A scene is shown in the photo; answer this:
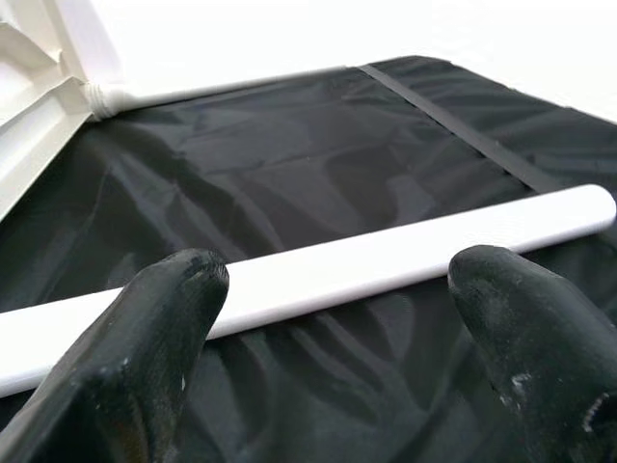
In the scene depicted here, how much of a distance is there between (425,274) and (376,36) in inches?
19.57

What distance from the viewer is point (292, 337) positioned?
20.0cm

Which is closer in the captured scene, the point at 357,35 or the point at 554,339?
the point at 554,339

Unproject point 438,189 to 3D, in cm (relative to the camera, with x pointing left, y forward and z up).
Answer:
(-9.7, 28.7, 2.7)

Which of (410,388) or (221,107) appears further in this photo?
(221,107)

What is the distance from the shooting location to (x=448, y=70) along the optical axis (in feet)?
1.641

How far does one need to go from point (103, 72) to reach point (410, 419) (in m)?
0.607

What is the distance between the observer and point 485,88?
0.431 metres

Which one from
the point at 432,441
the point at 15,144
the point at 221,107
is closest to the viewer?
the point at 432,441

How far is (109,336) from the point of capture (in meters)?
0.061

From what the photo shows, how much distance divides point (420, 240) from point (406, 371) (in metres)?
0.079

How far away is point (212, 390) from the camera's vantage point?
0.182m

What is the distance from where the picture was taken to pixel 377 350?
189 mm

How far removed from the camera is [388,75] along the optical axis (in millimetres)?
524

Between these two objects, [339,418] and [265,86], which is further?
[265,86]

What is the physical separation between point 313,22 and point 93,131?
34.2 centimetres

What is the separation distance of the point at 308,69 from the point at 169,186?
14.01 inches

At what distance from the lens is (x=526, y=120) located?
0.353 metres

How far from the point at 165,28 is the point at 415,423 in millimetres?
584

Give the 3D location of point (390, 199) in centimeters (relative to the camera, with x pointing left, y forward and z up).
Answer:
(-6.1, 28.4, 1.9)

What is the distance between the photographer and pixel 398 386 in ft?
0.567

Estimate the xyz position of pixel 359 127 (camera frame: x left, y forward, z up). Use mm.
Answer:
(-52, 392, 99)

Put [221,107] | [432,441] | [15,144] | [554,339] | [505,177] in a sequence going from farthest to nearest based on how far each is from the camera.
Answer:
1. [221,107]
2. [15,144]
3. [505,177]
4. [432,441]
5. [554,339]
